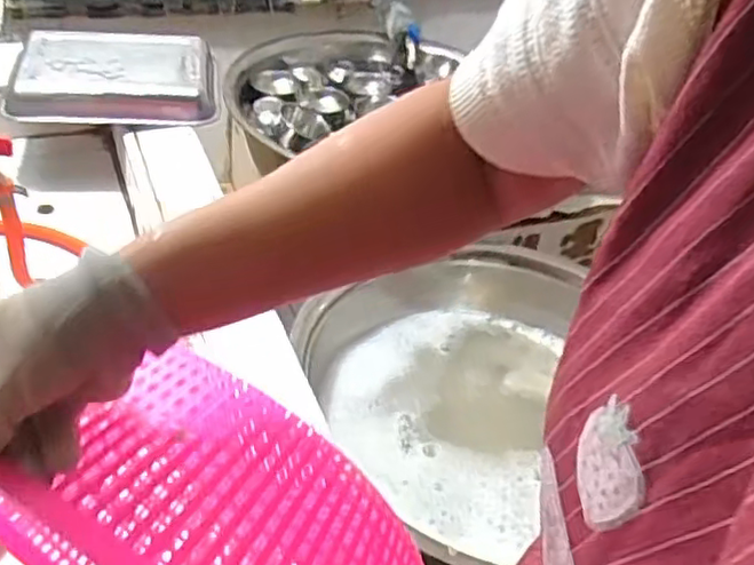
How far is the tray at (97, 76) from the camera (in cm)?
117.4
